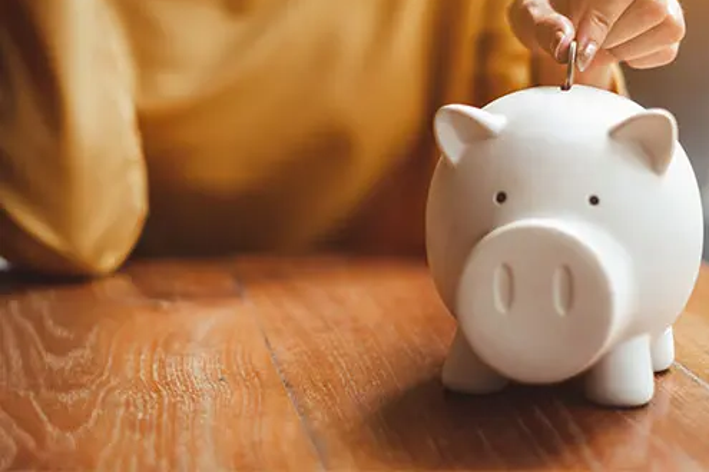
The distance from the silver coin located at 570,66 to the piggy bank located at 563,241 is five inches.
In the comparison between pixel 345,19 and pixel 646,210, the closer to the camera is pixel 646,210.
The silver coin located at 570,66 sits thirty-two inches from the camera.
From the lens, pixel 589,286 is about twenty-nine inches away.
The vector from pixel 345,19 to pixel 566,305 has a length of eighteen inches.
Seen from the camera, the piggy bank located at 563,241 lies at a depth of twenty-nine inches.
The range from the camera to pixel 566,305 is twenty-nine inches.
